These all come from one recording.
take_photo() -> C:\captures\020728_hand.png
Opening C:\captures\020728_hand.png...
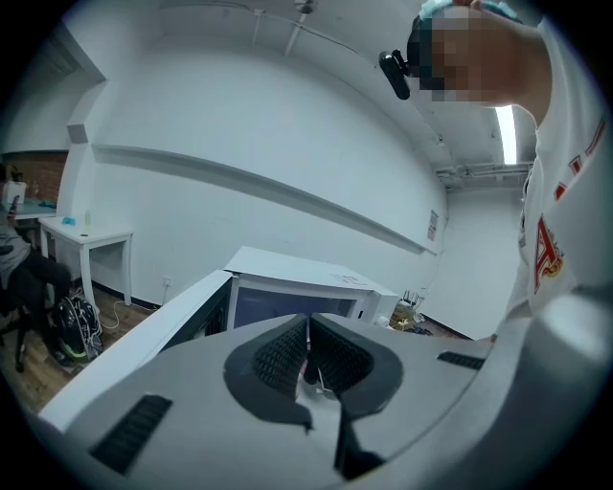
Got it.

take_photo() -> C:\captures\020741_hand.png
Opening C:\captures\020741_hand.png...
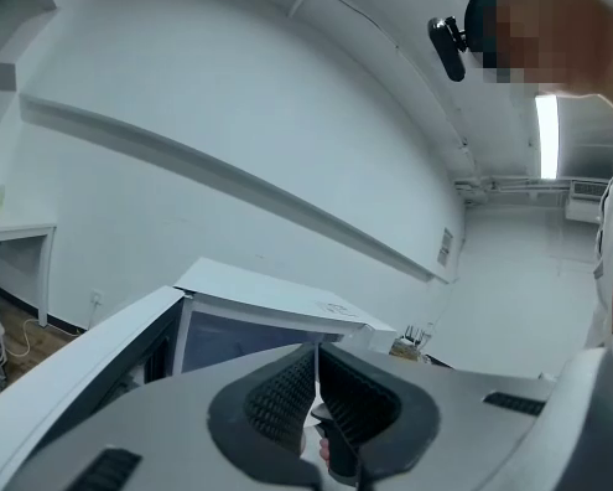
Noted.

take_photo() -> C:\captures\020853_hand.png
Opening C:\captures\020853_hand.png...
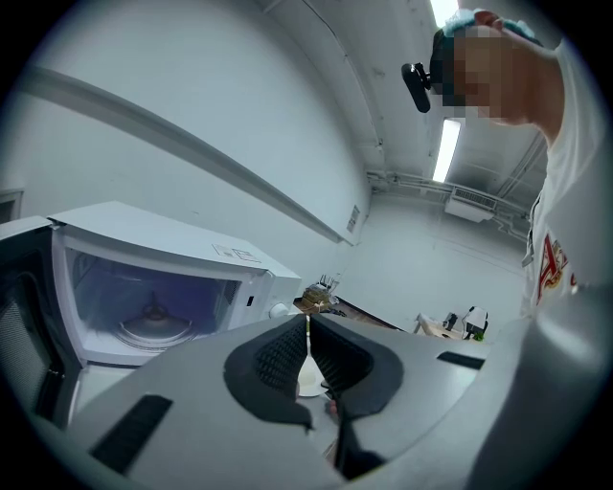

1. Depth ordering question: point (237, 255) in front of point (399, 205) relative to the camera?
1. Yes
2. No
1. Yes
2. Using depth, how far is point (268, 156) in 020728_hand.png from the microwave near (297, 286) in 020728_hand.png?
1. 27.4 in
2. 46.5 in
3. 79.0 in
2. 46.5 in
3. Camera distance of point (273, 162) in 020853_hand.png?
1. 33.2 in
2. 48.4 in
2. 48.4 in
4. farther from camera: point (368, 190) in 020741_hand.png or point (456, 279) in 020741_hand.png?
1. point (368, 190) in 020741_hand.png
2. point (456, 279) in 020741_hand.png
2. point (456, 279) in 020741_hand.png
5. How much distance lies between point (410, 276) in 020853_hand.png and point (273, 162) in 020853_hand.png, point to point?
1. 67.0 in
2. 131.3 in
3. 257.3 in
2. 131.3 in
